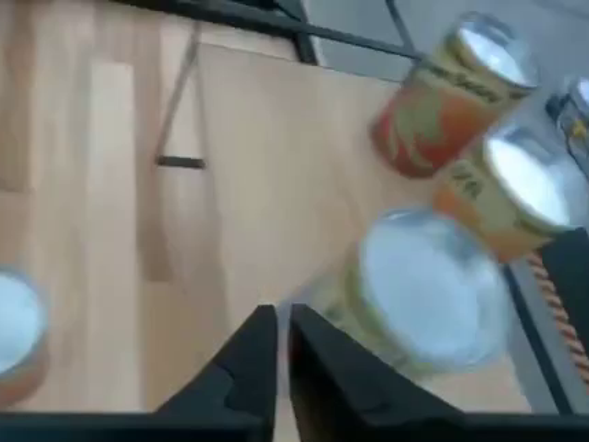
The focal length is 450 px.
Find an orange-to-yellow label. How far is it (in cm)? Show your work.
Position in the image: (471, 198)
Edges: (449, 166), (525, 253)
Size in pixels = √((525 − 449)² + (253 − 166)²) = 116 px
Physical size ≈ 6.2 cm
Distance = focal length × physical size / size in pixels = 450 × 6.2 / 116 = 24.1 cm
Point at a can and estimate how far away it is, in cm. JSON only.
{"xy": [471, 81], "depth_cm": 27.4}
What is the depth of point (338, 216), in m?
0.305
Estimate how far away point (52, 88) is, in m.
0.462
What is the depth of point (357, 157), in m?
0.340
